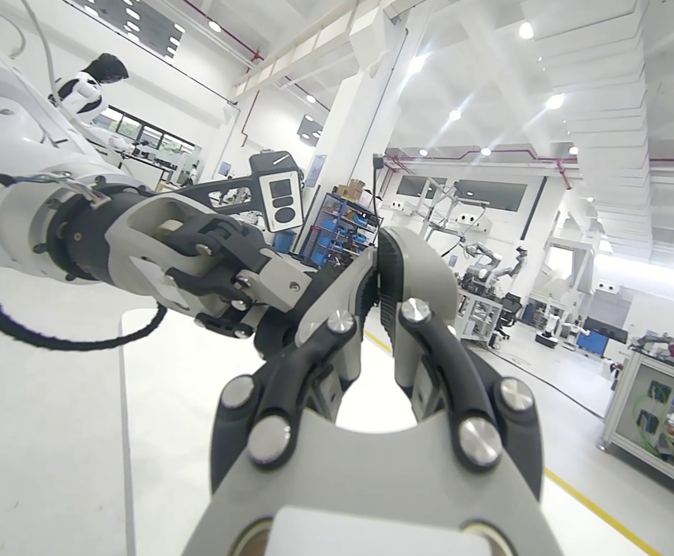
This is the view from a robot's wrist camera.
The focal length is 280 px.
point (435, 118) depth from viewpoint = 574.5 cm
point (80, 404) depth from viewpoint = 37.7 cm
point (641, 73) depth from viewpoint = 273.6 cm
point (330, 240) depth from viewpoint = 516.6 cm
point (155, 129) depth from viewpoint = 688.1 cm
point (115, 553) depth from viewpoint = 26.1 cm
